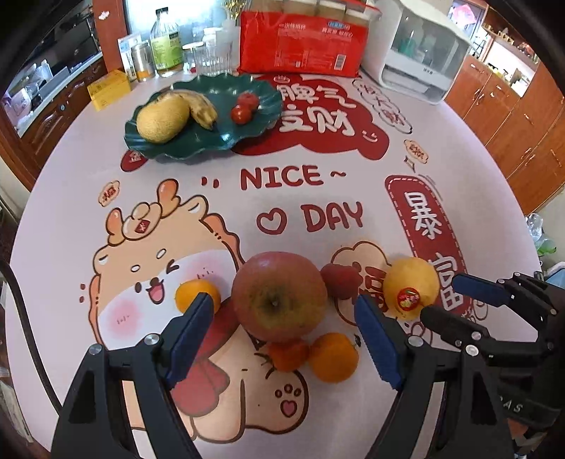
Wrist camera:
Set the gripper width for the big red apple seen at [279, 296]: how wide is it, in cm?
6.2 cm
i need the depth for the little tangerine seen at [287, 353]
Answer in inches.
5.5 in
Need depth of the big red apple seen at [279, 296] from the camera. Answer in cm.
12.7 cm
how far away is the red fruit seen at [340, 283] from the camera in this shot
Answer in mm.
161 mm
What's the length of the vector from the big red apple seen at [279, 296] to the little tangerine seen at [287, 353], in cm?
5.0 cm
